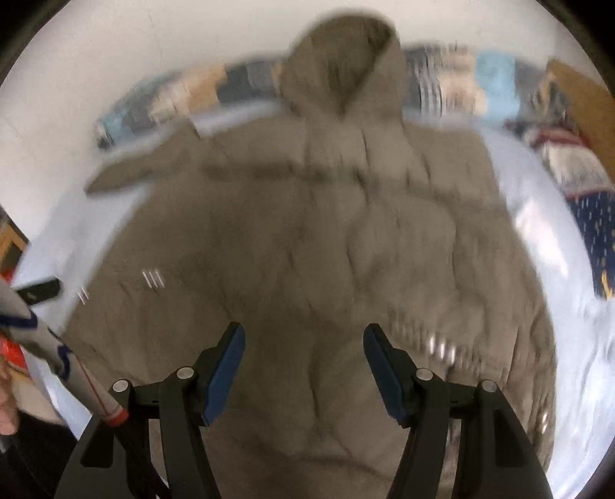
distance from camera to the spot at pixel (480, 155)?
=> Approximately 23.2 centimetres.
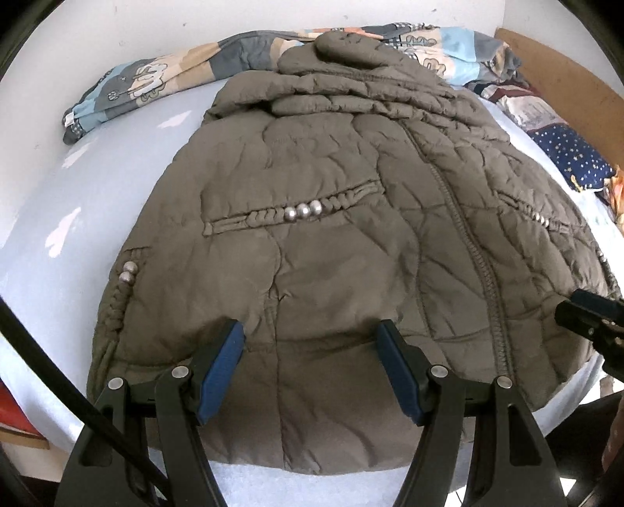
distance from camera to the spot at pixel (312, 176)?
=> Approximately 17.9 centimetres.
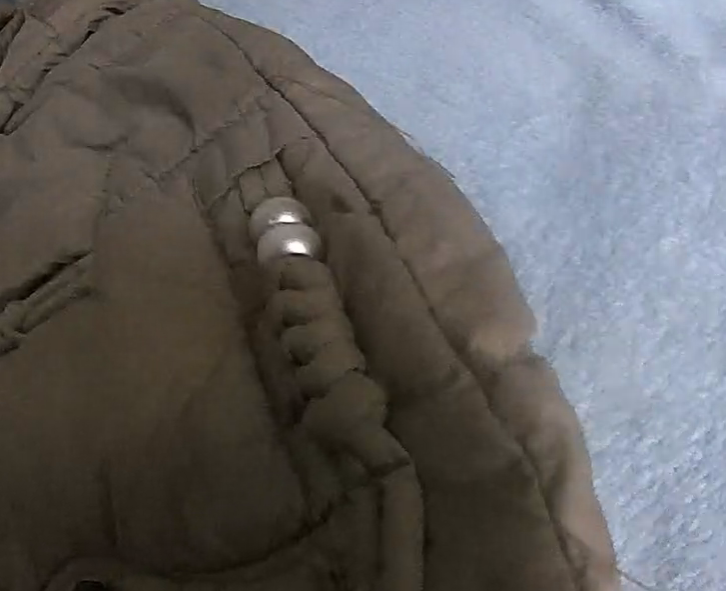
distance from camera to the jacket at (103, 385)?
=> Approximately 11.5 centimetres.
